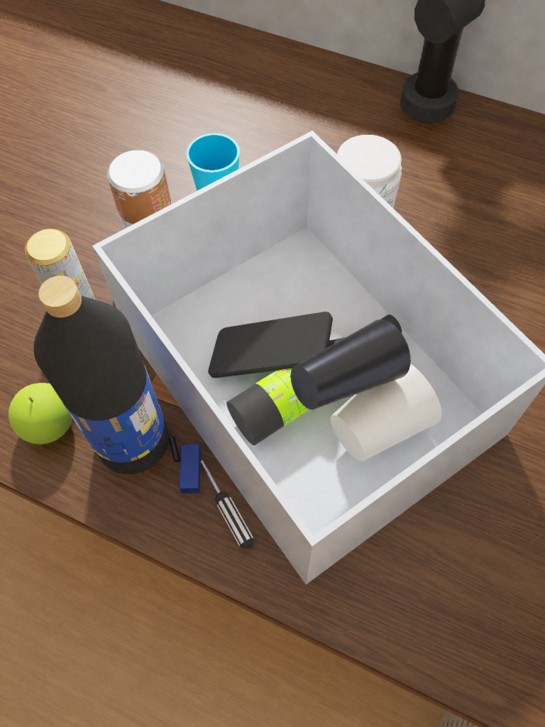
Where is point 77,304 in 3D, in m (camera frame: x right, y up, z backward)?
(-0.158, 0.048, -0.552)

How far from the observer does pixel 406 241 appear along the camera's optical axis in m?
0.765

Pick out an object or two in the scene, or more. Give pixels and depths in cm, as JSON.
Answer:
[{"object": "cup", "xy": [386, 415], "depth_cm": 74.1}]

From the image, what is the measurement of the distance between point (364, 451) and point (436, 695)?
0.252m

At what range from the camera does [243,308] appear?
902 mm

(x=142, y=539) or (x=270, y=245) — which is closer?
(x=142, y=539)

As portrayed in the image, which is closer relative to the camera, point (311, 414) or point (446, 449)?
point (446, 449)

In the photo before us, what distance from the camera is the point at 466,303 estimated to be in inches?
28.71

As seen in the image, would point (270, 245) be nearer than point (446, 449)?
No

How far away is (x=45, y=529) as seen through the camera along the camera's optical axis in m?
1.581

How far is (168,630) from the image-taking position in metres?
1.473

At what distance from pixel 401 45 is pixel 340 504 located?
0.748 metres

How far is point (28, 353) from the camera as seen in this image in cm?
87.7

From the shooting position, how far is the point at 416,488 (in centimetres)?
69.9

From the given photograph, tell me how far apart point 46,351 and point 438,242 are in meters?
0.588

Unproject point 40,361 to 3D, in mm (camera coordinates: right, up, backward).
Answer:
(-204, 2, -597)

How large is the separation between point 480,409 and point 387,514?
0.665ft

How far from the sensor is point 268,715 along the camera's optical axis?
4.567ft
